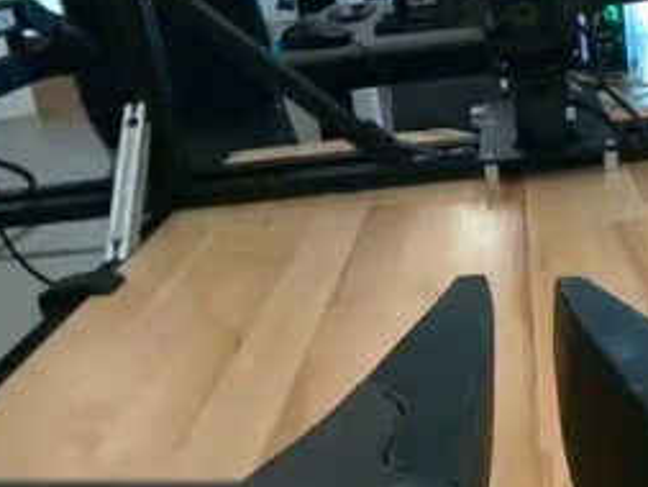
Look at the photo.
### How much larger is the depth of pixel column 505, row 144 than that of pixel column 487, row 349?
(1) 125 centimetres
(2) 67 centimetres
(2)

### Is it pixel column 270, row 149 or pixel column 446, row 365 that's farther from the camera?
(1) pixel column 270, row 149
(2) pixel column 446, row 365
(1)

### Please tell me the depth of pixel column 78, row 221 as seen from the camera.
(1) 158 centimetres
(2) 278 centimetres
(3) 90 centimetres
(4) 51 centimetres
(3)

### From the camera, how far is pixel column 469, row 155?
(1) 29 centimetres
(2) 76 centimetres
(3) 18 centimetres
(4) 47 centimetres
(2)

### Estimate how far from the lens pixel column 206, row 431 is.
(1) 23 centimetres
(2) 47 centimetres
(2)

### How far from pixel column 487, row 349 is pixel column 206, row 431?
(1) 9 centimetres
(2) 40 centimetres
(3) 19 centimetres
(2)

